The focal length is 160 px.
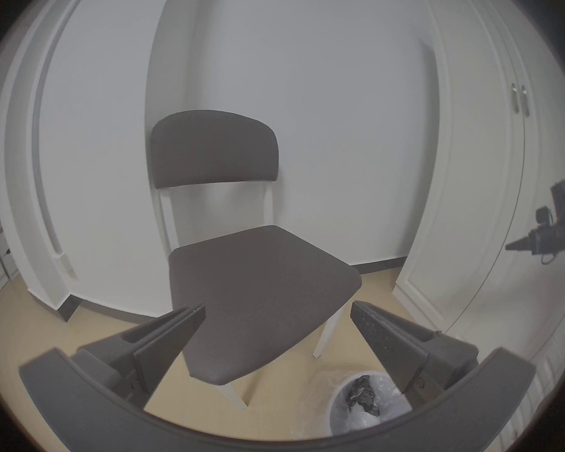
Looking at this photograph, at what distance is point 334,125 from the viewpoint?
607mm

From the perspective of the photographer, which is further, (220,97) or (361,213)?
(361,213)

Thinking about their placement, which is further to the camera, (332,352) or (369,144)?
(369,144)

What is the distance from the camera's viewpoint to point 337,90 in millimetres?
543

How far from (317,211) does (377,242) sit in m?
0.488

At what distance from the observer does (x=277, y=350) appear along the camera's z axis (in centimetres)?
19.3

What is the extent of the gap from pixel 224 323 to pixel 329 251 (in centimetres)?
74.5

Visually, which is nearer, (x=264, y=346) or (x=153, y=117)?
(x=264, y=346)

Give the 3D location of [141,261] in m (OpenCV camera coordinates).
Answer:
(-0.443, 0.113, 0.400)

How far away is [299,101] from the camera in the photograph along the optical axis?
544 mm

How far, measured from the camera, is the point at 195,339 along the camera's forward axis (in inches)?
7.24

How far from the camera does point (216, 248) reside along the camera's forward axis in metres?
0.412

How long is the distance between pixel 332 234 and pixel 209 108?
806 mm

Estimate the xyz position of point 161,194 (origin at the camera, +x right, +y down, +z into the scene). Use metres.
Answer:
(-0.316, -0.081, 0.354)

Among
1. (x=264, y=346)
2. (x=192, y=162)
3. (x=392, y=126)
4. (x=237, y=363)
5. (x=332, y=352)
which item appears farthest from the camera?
(x=392, y=126)

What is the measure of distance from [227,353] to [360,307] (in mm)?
192

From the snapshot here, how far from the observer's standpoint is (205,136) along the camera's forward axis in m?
0.364

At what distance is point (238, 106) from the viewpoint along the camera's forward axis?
517 millimetres

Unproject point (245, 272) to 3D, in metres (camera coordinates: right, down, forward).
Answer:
(-0.080, 0.099, 0.335)

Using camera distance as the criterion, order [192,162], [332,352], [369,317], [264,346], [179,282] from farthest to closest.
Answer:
[332,352]
[192,162]
[179,282]
[264,346]
[369,317]

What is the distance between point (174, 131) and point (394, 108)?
37.64 inches

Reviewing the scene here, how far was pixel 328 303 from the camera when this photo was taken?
0.273 meters

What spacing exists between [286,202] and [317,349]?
0.608m
